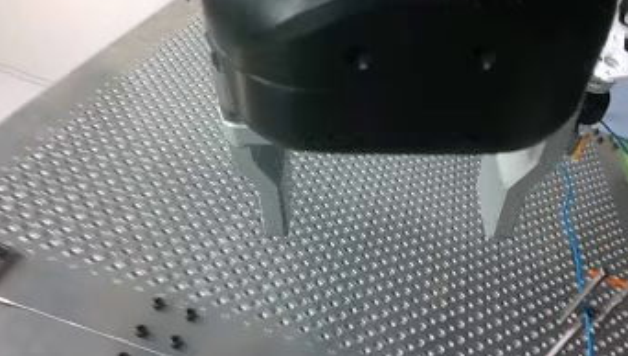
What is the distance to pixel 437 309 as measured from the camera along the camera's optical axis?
22.27 inches

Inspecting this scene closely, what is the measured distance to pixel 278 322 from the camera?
0.509 metres

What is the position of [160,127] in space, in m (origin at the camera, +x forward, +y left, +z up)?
(0.695, 0.186, 0.061)

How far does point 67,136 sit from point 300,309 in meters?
0.331

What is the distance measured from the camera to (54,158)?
608mm

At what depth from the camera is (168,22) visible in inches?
35.81

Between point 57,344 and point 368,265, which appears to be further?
point 368,265

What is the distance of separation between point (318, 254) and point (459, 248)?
17.9 centimetres

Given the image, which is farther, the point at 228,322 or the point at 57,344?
the point at 228,322

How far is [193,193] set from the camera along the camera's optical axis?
2.023ft

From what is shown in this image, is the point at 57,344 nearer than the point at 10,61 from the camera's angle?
Yes

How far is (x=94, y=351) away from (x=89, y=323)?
2.7 centimetres

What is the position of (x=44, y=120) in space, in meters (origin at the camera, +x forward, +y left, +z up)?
(0.652, 0.302, 0.065)

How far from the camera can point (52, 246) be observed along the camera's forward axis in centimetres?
51.9

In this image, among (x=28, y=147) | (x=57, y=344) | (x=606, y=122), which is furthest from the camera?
(x=606, y=122)

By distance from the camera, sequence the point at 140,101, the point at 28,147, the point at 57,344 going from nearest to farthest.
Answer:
the point at 57,344 → the point at 28,147 → the point at 140,101

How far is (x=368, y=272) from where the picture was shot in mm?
584

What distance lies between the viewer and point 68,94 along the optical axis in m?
0.702

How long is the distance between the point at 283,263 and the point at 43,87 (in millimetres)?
1615

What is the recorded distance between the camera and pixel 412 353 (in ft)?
1.691

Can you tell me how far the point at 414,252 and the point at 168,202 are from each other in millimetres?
275

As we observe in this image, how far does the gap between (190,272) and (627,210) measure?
648mm

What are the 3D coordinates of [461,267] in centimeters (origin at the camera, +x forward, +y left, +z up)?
(62.5, -16.8, -10.2)
